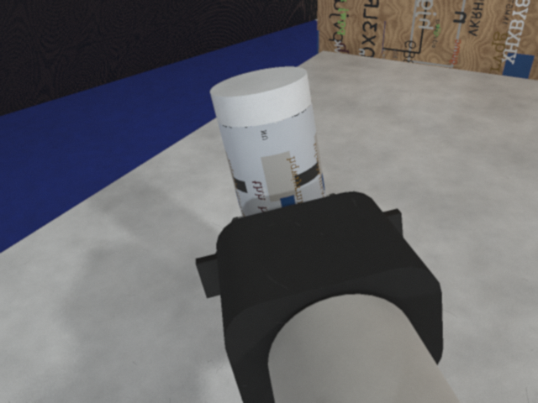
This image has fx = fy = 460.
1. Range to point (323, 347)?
Roughly 136 mm from the viewpoint.
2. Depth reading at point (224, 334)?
The camera is 157 mm from point (224, 334).
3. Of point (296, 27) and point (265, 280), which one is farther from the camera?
My answer is point (296, 27).
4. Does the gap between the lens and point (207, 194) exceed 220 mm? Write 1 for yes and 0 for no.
1
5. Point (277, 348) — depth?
About 152 mm from the camera.
